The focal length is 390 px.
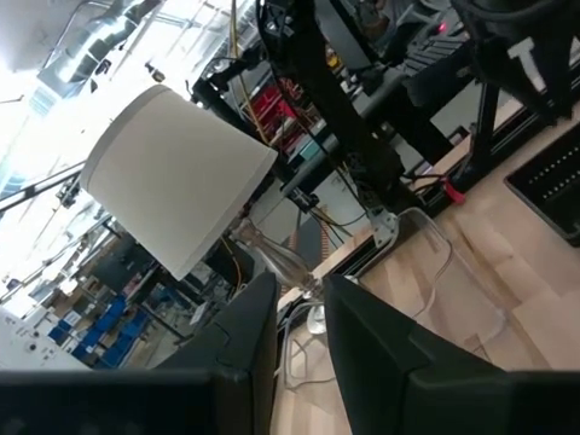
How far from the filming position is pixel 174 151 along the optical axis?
0.53 meters

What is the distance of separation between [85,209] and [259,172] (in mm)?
4439

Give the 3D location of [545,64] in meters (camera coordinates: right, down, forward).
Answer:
(0.210, -0.126, 0.334)

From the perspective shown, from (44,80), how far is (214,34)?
1.84 meters

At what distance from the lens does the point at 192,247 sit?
528 mm

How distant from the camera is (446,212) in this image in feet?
2.25

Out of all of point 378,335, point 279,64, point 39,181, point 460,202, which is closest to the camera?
point 378,335

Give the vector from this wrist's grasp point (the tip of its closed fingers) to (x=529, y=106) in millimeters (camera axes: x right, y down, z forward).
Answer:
(206, -117, 245)

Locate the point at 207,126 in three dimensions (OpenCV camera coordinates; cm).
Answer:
(-12.0, -13.1, 55.9)

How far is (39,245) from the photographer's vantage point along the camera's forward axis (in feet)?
13.71

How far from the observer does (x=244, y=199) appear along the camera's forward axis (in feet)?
1.75

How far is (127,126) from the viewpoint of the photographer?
521 mm

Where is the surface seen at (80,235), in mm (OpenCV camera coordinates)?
(-2437, 203, 4381)

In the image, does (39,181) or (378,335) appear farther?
(39,181)

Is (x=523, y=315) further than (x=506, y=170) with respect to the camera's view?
No

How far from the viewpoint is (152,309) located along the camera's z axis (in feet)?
15.04

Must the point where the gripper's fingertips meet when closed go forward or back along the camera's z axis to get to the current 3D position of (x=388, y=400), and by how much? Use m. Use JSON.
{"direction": "back", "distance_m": 0.046}

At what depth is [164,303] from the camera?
15.135ft

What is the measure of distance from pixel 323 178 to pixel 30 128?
2974 mm

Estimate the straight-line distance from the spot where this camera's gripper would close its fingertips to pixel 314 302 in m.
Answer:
0.59

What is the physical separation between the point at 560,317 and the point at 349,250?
487 millimetres

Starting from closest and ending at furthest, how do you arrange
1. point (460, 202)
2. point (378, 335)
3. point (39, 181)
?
1. point (378, 335)
2. point (460, 202)
3. point (39, 181)

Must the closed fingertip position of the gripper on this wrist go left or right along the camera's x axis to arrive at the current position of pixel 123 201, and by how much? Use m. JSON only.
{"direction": "left", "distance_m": 0.237}

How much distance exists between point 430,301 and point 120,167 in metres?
0.47

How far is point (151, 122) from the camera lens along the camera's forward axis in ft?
1.74

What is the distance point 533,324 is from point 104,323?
485.0cm

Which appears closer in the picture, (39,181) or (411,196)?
(411,196)
